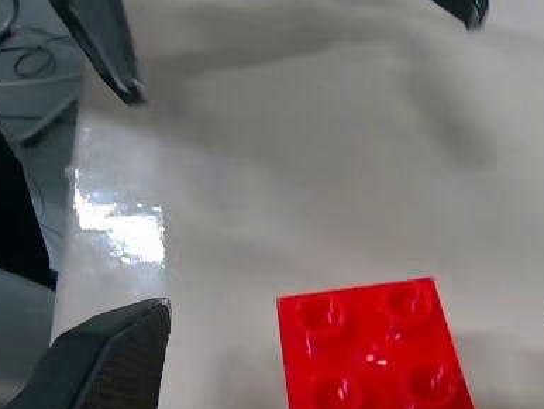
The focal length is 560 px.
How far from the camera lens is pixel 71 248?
6.92 inches

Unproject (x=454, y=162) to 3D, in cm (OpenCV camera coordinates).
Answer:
(6.3, -1.4, 19.0)

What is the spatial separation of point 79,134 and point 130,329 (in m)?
0.147

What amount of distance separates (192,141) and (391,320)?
122 mm

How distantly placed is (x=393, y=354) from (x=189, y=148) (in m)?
0.124

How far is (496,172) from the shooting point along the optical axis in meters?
0.186

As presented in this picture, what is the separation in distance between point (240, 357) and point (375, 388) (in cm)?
5.1

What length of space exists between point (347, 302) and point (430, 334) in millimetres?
18

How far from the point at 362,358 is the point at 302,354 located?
0.012m

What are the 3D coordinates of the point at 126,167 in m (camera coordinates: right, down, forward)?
(-0.051, -0.013, 0.200)

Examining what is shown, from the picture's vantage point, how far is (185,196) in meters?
0.189

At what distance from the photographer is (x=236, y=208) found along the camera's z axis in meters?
0.183

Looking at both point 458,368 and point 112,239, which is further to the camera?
point 112,239

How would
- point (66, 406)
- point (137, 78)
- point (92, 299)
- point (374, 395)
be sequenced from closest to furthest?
point (66, 406), point (374, 395), point (137, 78), point (92, 299)

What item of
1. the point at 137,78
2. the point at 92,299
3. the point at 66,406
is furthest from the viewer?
the point at 92,299

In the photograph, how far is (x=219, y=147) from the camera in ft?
0.670

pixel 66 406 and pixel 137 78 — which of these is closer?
pixel 66 406

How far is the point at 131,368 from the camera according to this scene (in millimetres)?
81

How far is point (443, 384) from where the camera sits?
99mm

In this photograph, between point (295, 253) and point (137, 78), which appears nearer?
point (137, 78)

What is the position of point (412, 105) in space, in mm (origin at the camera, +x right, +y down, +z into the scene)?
(54, -38, 212)

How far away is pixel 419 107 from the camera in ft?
0.692

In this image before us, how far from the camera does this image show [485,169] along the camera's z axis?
18.7 cm
